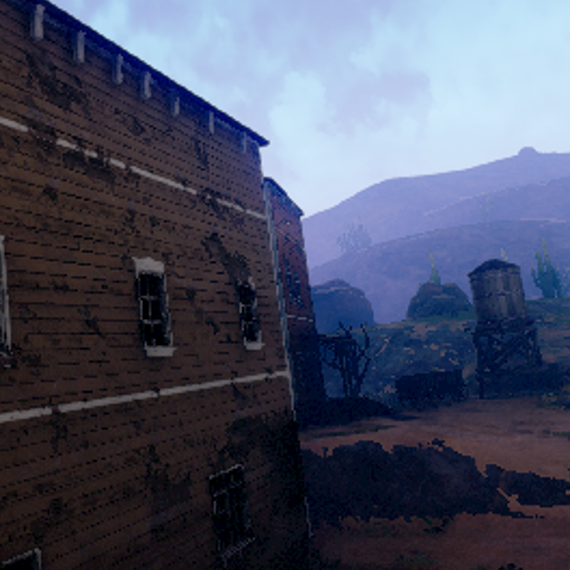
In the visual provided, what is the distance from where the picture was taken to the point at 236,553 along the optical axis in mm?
13538

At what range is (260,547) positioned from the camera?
1453cm

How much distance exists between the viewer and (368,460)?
2325cm

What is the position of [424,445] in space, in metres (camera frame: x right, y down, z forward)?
(4.63, 5.33, 23.36)

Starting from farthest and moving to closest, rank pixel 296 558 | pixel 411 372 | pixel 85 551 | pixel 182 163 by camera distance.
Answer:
pixel 411 372, pixel 296 558, pixel 182 163, pixel 85 551

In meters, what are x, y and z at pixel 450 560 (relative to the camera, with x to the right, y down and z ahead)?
(4.05, 6.74, 17.34)

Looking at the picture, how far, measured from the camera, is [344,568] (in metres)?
17.7

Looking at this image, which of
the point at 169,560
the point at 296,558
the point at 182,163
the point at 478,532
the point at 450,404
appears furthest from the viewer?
the point at 450,404

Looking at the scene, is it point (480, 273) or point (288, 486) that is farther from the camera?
point (480, 273)

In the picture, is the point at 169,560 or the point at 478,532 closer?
the point at 169,560

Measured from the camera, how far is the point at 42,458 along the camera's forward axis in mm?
9077

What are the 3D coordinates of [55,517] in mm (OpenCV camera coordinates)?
(-3033, 3048, 9132)

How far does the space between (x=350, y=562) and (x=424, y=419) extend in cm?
1227

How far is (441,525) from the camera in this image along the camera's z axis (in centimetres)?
1985

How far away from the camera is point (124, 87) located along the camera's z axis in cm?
1248

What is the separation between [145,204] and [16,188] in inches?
130

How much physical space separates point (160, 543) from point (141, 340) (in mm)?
3290

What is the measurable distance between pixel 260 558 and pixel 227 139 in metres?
9.39

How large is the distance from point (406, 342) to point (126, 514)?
42.0m

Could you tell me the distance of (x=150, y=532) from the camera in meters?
11.0

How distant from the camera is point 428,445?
23.3 m

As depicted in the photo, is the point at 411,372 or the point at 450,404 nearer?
the point at 450,404

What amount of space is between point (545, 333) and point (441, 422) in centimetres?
2163
